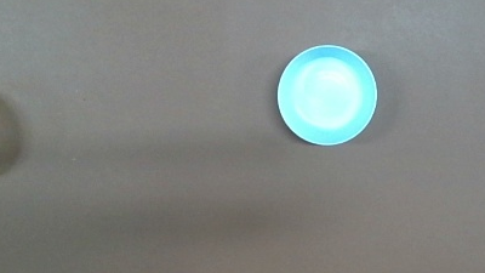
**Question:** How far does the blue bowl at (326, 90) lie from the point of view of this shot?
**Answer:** 59.9 cm

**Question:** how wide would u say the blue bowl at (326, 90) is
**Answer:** 12.2 cm

